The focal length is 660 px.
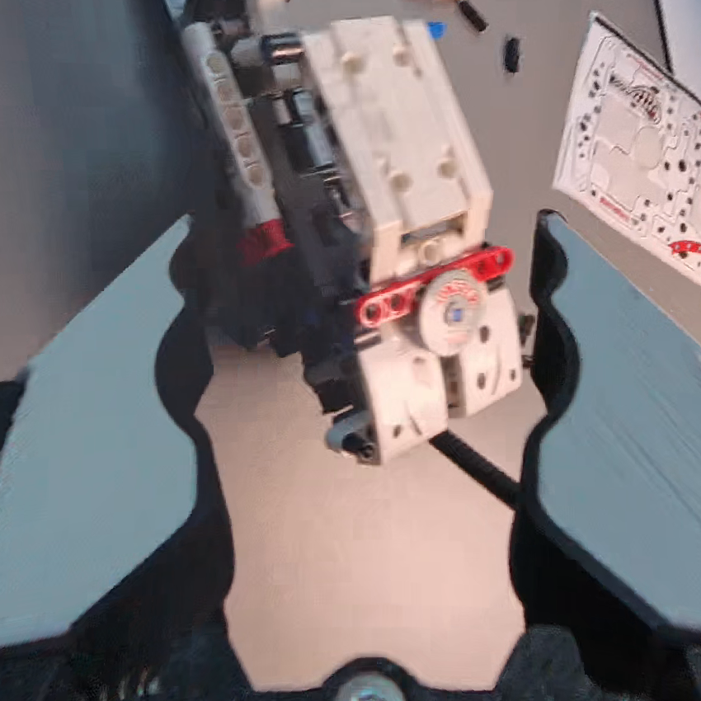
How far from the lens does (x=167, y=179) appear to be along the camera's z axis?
0.220m

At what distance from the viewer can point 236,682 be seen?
0.199ft

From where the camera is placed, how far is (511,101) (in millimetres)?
301

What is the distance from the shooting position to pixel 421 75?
0.560ft

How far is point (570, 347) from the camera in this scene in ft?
0.316

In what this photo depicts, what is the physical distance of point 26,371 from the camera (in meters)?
0.094

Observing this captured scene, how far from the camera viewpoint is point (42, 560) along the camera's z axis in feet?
0.232
